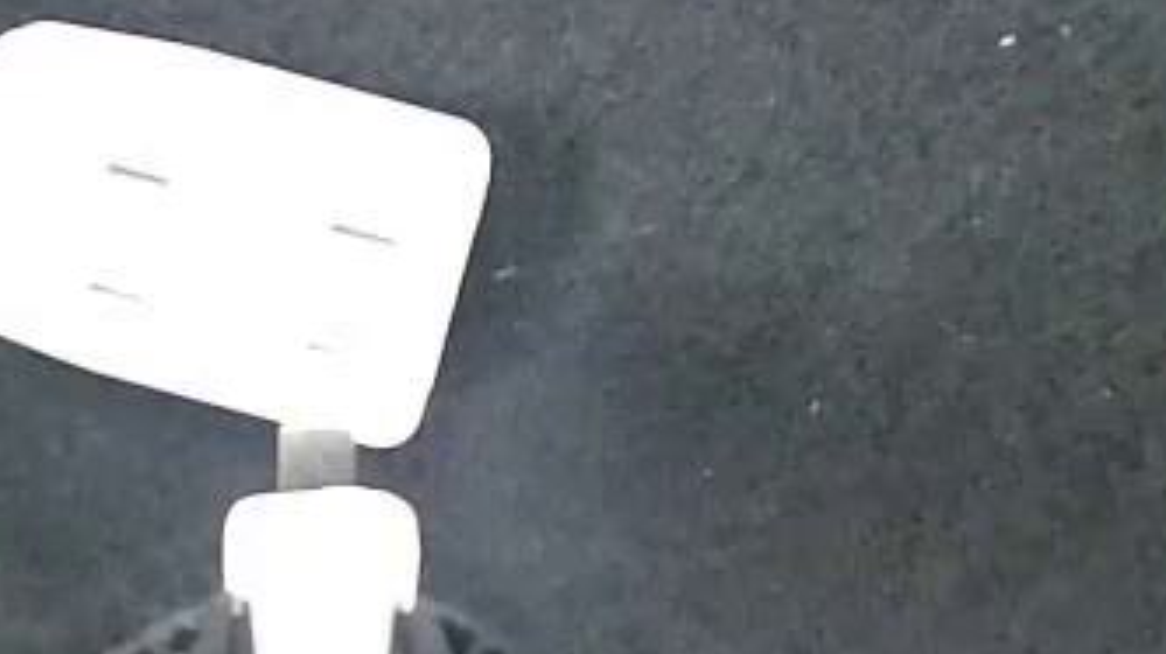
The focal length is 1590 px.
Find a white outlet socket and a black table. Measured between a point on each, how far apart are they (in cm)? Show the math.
White outlet socket: at (208, 229), depth ≈ 14.9 cm
Black table: at (1066, 148), depth ≈ 15.7 cm
Offset across the image ≈ 8.4 cm
Depth offset = 15.7 − 14.9 = 0.8 cm
Straight-line distance = √(offset across the image² + depth offset²) = √(8.4² + 0.8²) = 8.4 cm
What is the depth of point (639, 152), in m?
0.159
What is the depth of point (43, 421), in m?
0.174
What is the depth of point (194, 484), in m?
0.176
